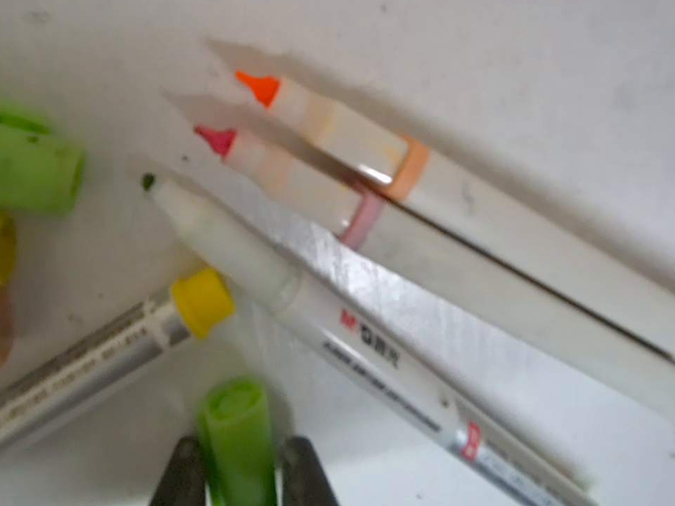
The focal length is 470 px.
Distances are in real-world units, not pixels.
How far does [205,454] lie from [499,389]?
6.5cm

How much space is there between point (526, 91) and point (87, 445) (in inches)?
4.06

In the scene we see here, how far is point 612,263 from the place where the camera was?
0.309 feet

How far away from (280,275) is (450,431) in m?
0.047

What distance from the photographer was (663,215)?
10.7 cm

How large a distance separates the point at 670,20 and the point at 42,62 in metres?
0.106

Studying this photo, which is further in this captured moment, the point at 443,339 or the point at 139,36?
the point at 443,339

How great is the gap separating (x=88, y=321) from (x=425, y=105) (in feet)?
0.231

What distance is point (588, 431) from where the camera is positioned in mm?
127

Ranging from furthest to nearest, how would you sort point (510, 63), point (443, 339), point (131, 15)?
point (443, 339)
point (510, 63)
point (131, 15)

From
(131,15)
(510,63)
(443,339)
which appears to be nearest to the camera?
(131,15)

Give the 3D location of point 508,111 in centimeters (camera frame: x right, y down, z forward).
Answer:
(2.9, -2.4, 8.8)

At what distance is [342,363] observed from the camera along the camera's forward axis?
0.297 feet

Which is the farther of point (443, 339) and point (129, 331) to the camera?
point (443, 339)

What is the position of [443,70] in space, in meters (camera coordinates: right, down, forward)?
(0.017, -0.029, 0.081)

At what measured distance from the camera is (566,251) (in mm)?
89

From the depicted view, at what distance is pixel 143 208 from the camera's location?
75 mm

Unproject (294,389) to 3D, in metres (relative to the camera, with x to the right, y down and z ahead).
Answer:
(-0.010, 0.026, 0.099)

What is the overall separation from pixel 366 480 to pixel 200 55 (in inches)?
3.66

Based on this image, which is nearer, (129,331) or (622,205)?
(129,331)

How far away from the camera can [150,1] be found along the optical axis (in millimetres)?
63

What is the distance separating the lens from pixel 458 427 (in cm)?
10.3

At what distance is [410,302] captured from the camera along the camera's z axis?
0.326 feet
